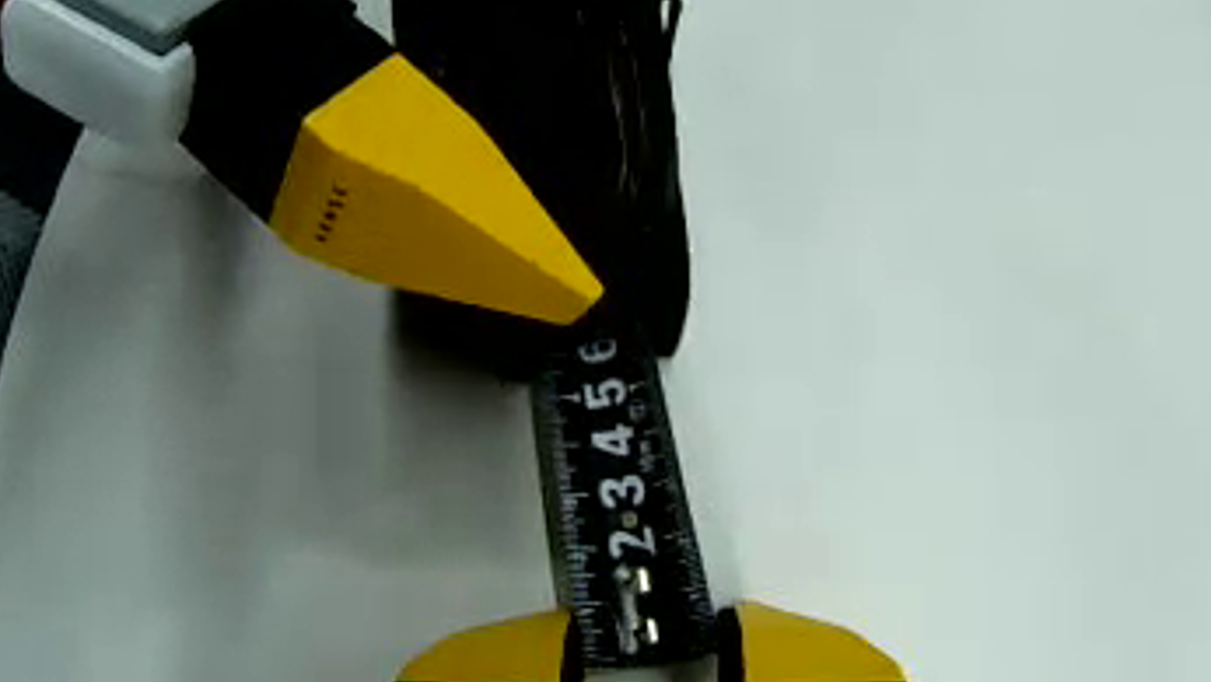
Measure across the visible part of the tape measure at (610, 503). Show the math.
Real size ≈ 2.5 cm
Opposite edges: (546, 518), (680, 488)
Apparent size = √((680 - 546)² + (518 - 488)²) = 137 px
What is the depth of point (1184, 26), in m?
0.209
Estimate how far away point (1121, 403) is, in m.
0.139
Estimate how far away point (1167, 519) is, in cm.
12.4
